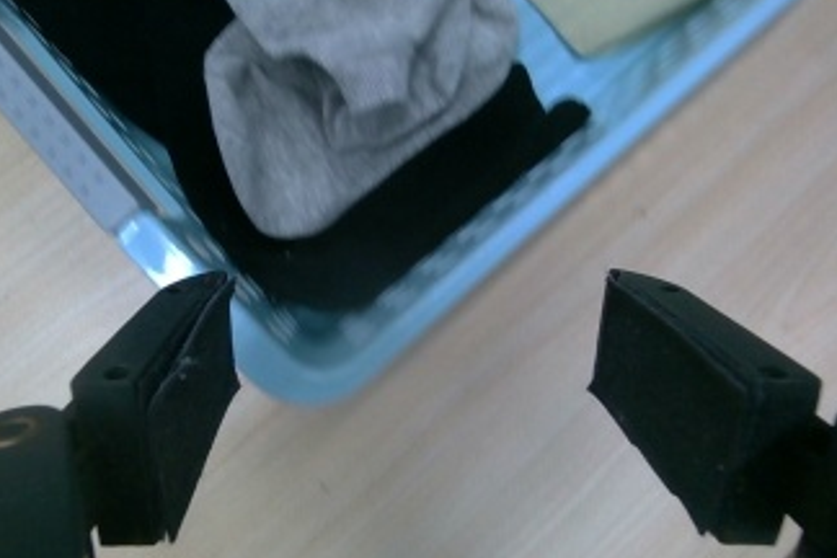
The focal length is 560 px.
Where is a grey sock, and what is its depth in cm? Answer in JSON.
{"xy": [368, 99], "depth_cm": 19.9}
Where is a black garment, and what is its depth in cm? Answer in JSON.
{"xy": [135, 16], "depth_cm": 19.6}
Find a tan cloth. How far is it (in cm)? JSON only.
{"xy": [603, 1], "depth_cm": 22.7}
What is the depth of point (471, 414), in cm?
22.6
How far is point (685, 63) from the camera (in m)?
0.154
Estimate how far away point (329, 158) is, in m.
0.202
